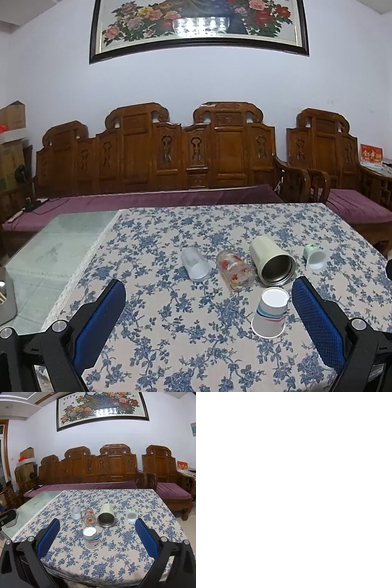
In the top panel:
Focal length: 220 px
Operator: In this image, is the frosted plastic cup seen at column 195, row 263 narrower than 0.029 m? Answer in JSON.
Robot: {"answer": false}
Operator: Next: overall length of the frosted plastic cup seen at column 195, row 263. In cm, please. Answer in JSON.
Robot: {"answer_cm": 9.4}
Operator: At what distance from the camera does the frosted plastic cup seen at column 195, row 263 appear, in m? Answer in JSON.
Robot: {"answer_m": 0.532}
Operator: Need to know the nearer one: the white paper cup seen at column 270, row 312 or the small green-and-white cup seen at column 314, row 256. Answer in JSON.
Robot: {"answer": "white paper cup"}
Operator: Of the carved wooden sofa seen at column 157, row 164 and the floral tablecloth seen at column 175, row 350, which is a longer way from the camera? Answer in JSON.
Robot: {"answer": "carved wooden sofa"}
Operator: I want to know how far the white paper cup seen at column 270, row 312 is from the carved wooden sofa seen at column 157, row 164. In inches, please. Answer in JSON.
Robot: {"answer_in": 56.5}
